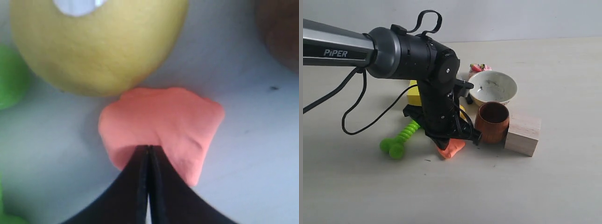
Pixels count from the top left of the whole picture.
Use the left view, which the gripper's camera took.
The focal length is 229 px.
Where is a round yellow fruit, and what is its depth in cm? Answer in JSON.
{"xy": [98, 42], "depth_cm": 6.7}
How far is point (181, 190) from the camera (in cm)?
7.7
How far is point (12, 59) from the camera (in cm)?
10.4
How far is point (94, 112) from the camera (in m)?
0.132
